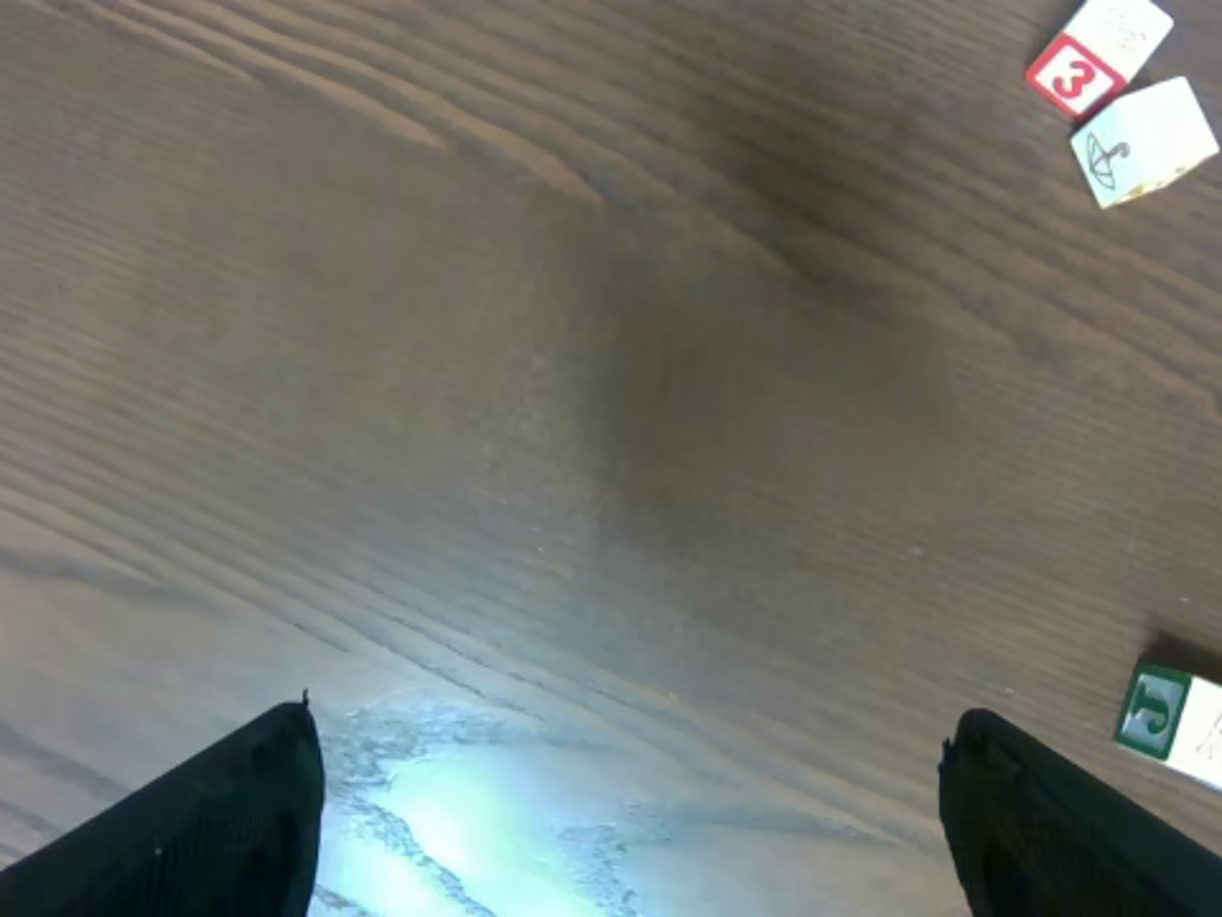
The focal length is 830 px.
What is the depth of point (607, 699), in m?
0.286
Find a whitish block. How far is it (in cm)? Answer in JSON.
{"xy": [1146, 141], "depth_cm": 28.6}
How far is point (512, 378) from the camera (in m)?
0.298
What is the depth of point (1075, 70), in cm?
30.0
